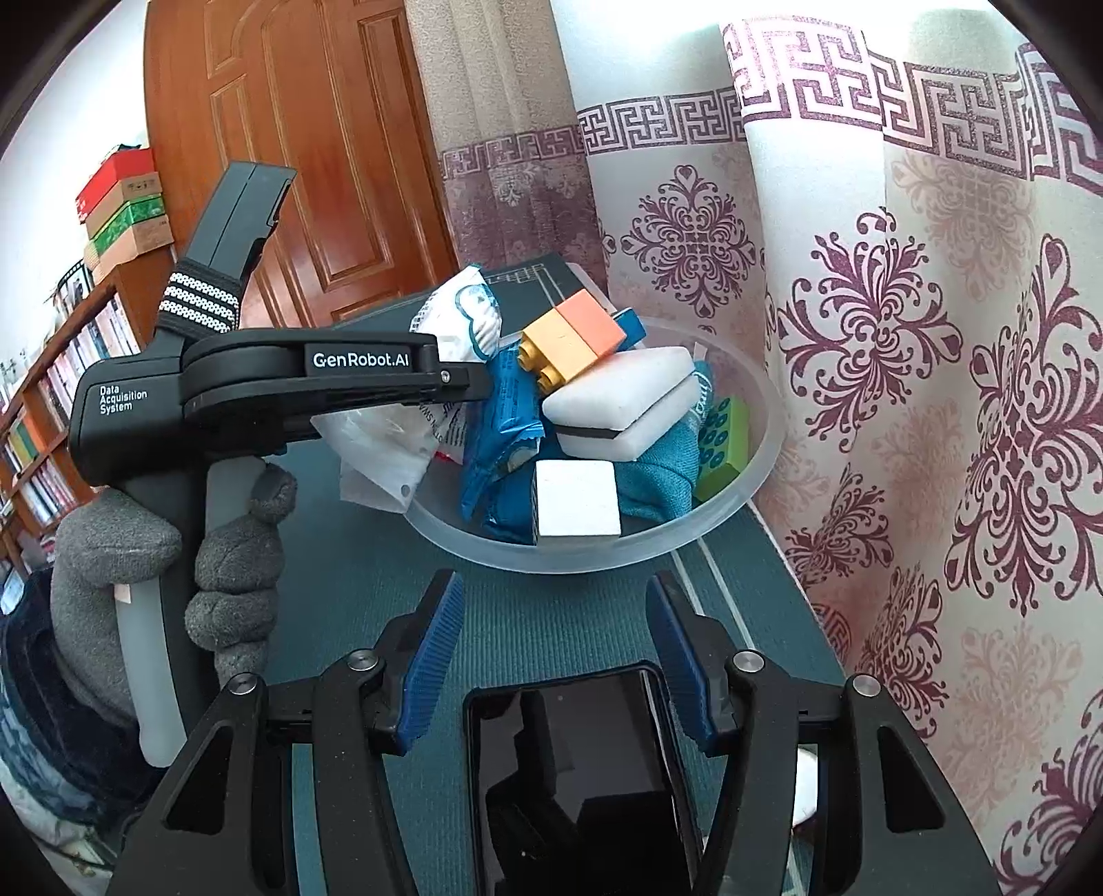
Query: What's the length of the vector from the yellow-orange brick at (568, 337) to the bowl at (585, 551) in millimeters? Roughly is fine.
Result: 95 millimetres
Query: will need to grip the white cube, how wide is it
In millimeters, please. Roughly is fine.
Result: 31 millimetres
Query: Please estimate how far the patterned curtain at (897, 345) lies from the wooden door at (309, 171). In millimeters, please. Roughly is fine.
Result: 1105 millimetres
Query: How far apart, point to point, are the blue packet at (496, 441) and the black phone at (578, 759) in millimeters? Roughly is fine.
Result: 128 millimetres
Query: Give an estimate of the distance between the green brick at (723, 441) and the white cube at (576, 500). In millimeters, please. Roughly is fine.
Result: 90 millimetres
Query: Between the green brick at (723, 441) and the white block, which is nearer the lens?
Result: the white block
